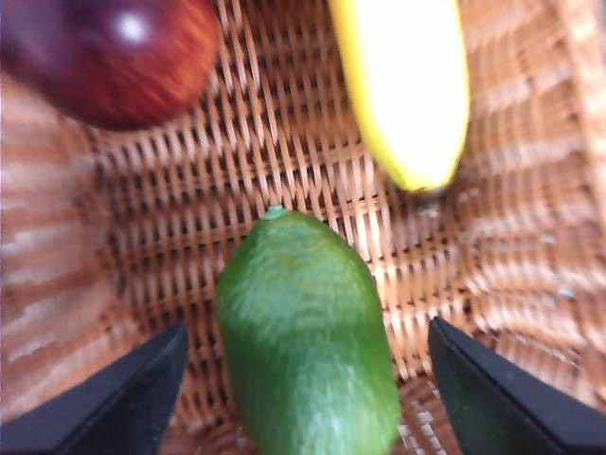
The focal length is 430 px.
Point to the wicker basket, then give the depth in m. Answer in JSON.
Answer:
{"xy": [285, 142], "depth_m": 0.173}

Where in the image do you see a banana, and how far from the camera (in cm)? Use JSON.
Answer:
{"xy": [402, 85], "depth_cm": 13.5}

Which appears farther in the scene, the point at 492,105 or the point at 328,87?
the point at 328,87

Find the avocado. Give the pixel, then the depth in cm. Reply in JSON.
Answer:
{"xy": [308, 342], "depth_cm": 11.8}

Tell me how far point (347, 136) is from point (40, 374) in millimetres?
133

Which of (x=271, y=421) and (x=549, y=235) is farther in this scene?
(x=549, y=235)

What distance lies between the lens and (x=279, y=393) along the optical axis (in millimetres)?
119

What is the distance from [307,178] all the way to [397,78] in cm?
5.5

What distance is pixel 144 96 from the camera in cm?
12.4

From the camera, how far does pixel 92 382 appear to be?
8.8 cm

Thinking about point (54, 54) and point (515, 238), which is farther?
point (515, 238)

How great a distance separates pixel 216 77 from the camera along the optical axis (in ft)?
0.556

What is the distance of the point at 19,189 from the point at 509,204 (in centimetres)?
16.2

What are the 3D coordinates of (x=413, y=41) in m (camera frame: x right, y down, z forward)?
(0.032, -0.058, 0.133)

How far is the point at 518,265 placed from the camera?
6.15 inches

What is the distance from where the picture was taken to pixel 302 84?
17.2 centimetres

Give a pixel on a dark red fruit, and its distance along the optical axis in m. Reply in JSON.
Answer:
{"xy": [105, 57], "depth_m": 0.112}

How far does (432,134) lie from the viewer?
0.136 metres

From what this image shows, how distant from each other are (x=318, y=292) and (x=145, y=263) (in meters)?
0.084

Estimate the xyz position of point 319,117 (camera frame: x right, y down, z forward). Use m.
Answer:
(0.004, -0.045, 0.173)

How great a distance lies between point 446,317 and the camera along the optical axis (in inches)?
7.06
